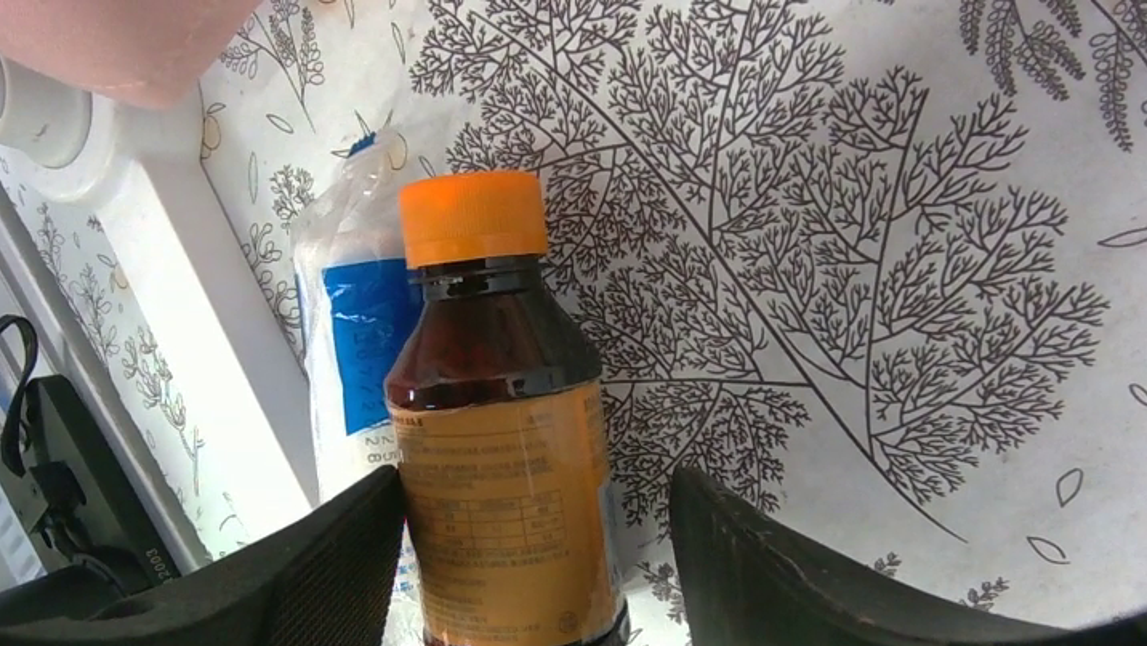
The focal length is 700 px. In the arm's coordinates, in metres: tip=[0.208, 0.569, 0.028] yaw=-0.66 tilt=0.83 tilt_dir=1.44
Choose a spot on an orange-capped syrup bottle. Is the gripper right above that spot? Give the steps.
Orange-capped syrup bottle: pixel (494, 377)
Spot straight below the gripper: (538, 477)
Error right in the image ~ 0.003 m
Error up in the image ~ 0.025 m
Image right, in the arm's axes = (cos(yaw), sin(yaw)) = (cos(-0.66), sin(-0.66)) = (0.790, -0.613)
Image up, in the arm's axes = (-sin(yaw), cos(yaw)) = (0.613, 0.790)
Move = error right * image right + error up * image up = 0.003 * (0.790, -0.613) + 0.025 * (0.613, 0.790) = (0.018, 0.018) m
Target = tip + move = (0.208, 0.569) + (0.018, 0.018) = (0.226, 0.587) m
Length of the move = sqrt(0.018**2 + 0.018**2) = 0.025 m
Lined up (within 0.02 m)? 0.025 >= 0.02, so no
